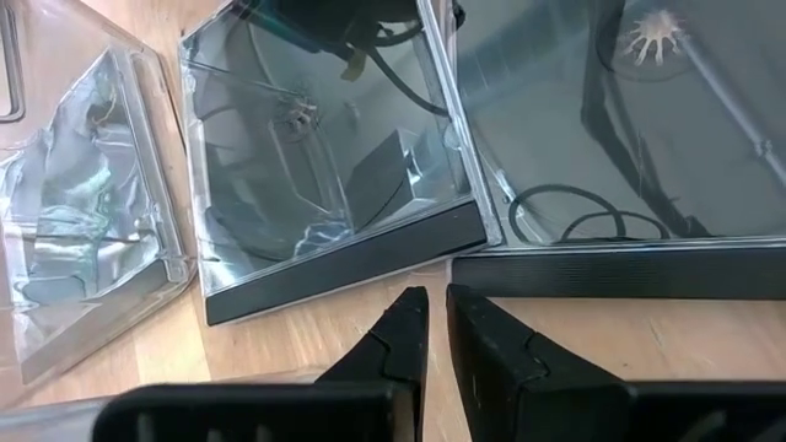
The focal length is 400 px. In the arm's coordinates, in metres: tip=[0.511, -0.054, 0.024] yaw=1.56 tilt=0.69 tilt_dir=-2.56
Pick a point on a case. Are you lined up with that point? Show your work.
Case: pixel (339, 197)
Spot straight below the gripper: (456, 297)
Error right in the picture ≈ -0.044 m
Error up in the picture ≈ 0.039 m
Picture right, in the arm's axes = (cos(yaw), sin(yaw)) = (cos(1.56), sin(1.56)) = (0.011, 1.000)
Picture up, in the arm's axes = (-sin(yaw), cos(yaw)) = (-1.000, 0.011)
Move = error right × picture right + error up × picture up = -0.044 × (0.011, 1.000) + 0.039 × (-1.000, 0.011) = (-0.039, -0.044) m
Goal = tip + move = (0.511, -0.054) + (-0.039, -0.044) = (0.472, -0.098) m
Distance to move = √((-0.039)² + (-0.044)²) = 0.059 m
Lined up (within 0.02 m)? 0.059 ≥ 0.02, so no
